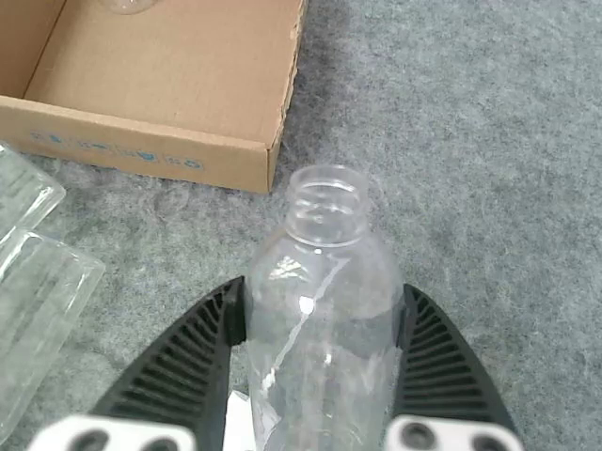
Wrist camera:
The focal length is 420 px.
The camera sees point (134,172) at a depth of 0.24 meters.
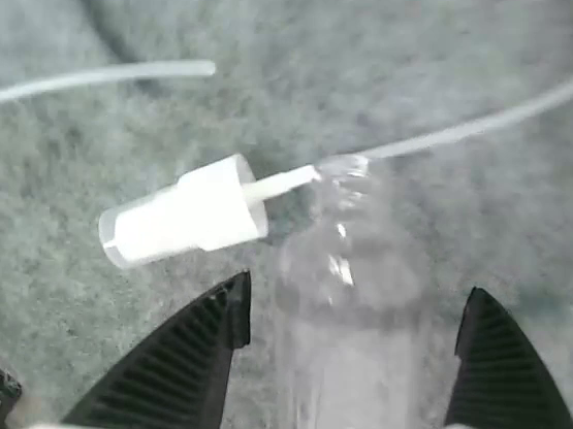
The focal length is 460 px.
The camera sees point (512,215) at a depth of 0.14 meters.
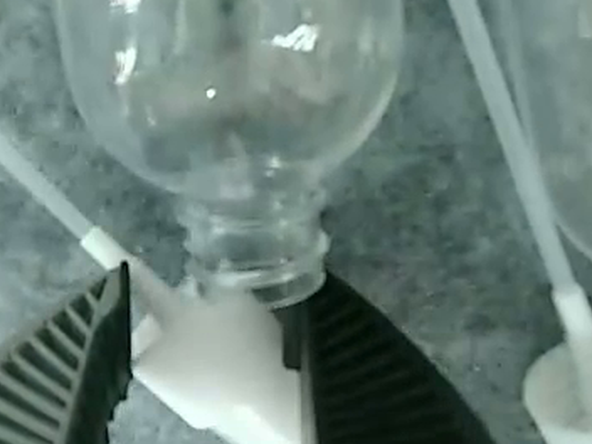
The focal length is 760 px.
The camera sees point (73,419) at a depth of 0.11 meters.
